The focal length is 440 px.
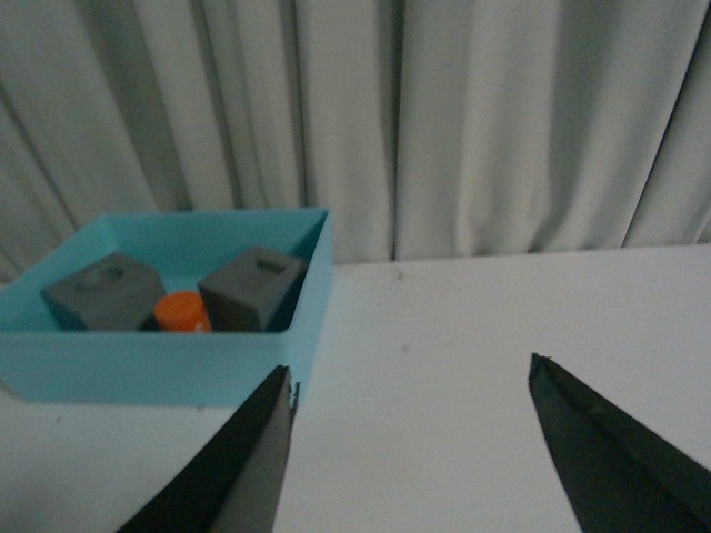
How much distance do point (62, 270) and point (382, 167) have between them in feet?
1.32

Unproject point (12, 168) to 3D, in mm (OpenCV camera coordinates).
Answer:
(-432, -131, 551)

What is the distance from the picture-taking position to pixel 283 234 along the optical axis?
1.882ft

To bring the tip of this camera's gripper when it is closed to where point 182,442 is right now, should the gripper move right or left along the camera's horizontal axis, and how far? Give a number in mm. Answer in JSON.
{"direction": "left", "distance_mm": 166}

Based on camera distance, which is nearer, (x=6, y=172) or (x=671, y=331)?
(x=671, y=331)

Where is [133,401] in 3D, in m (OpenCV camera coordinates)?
(-0.220, 0.128, 0.435)

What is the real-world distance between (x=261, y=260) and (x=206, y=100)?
0.632ft

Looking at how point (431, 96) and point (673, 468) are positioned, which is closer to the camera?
point (673, 468)

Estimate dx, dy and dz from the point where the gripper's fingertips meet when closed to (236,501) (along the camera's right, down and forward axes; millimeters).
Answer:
(-26, 13, -33)

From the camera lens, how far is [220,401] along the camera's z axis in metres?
0.42

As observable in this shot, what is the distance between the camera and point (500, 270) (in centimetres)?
59.5

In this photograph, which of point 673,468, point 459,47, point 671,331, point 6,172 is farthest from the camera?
point 6,172

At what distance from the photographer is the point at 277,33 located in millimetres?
450

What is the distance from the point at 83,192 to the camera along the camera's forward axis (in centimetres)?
56.4

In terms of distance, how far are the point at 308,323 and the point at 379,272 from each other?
0.655 feet

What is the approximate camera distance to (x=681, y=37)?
449mm

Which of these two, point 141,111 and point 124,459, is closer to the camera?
point 124,459

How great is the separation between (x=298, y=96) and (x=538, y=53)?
26.5 cm

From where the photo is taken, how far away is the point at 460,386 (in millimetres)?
436

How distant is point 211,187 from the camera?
0.56 m

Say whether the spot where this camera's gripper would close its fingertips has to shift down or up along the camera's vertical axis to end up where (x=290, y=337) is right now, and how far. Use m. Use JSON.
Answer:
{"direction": "down", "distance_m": 0.031}

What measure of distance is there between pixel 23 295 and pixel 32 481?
0.20m

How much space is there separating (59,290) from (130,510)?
254 millimetres

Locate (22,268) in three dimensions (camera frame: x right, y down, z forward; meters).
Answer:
(-0.496, -0.006, 0.652)

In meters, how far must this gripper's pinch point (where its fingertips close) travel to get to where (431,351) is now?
0.39

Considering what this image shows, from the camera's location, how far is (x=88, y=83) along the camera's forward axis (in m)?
0.48

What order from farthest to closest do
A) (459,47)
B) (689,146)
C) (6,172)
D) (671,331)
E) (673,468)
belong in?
(6,172) → (689,146) → (671,331) → (459,47) → (673,468)
